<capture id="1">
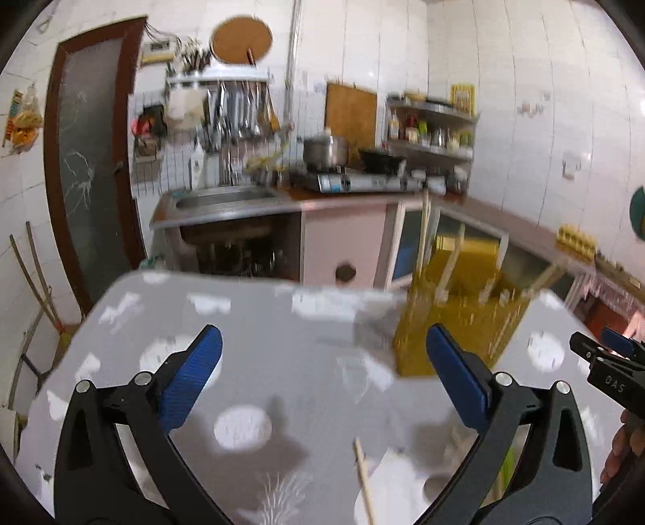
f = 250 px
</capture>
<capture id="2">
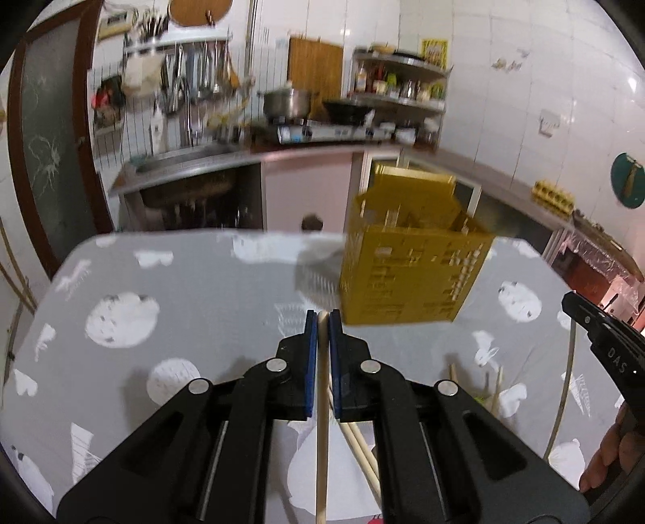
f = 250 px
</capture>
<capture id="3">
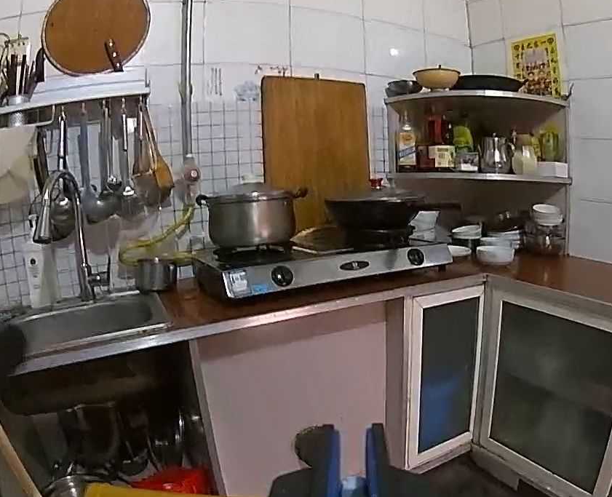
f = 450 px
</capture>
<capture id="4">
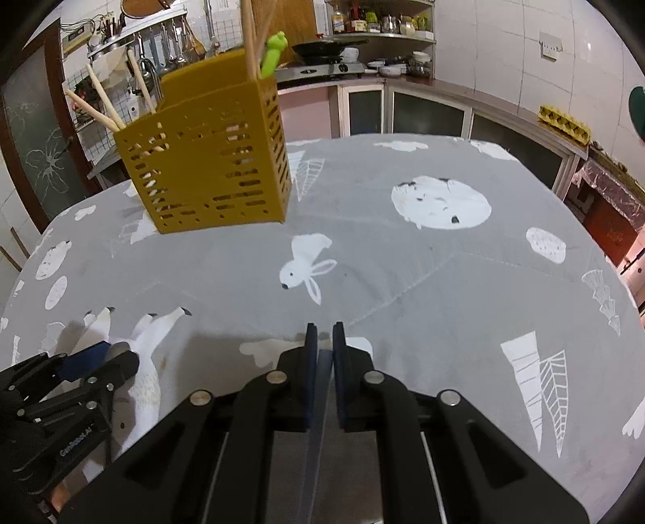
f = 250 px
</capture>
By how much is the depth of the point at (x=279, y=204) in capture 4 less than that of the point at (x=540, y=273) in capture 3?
42.4 inches
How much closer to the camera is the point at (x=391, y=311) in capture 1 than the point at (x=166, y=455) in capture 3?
34.5 inches
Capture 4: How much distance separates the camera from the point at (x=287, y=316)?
6.3 inches
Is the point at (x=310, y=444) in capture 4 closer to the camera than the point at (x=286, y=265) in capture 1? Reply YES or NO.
YES
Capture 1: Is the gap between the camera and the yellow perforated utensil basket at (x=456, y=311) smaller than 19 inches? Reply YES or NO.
YES
